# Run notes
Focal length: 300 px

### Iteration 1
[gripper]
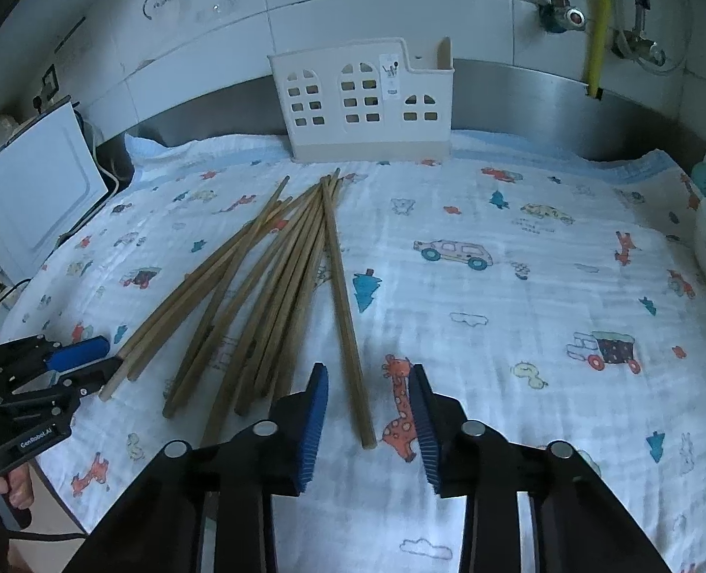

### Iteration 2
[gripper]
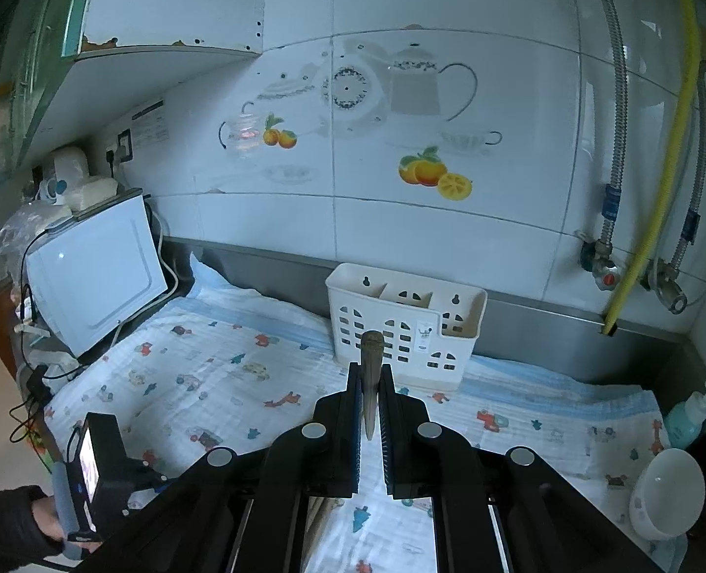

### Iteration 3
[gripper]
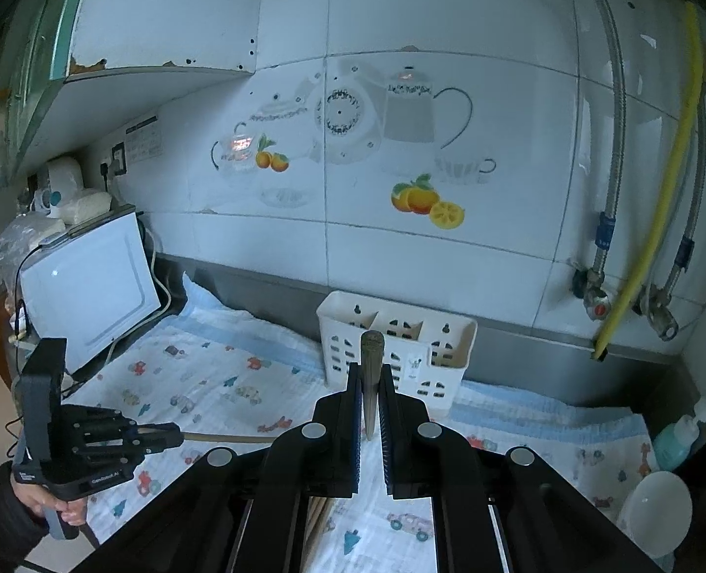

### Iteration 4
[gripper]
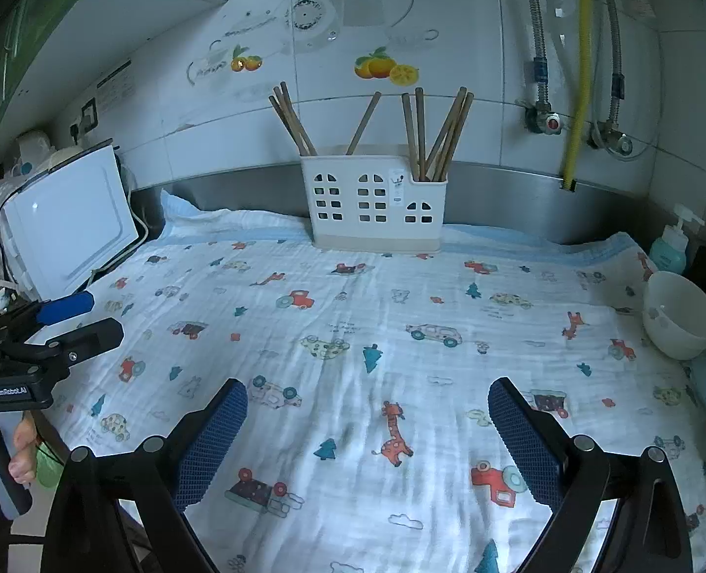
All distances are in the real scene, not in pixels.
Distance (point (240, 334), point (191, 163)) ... 17.4 inches
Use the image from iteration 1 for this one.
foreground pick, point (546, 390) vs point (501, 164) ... Point (546, 390)
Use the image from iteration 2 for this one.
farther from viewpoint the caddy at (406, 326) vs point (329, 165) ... Point (329, 165)
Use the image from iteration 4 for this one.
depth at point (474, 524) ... 5.4 inches
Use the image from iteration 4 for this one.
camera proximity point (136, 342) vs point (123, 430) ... Point (123, 430)
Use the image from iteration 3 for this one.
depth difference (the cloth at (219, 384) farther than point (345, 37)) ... 5.4 inches
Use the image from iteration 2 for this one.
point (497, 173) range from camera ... 13.0 inches
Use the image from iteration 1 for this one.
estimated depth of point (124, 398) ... 6.0 inches
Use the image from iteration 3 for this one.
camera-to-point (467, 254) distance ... 15.1 inches
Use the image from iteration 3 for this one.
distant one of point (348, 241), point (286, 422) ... Point (348, 241)
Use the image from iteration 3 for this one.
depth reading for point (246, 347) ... 20.5 inches
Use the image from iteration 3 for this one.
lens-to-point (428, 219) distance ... 15.2 inches
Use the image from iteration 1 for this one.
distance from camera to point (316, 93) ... 10.7 inches
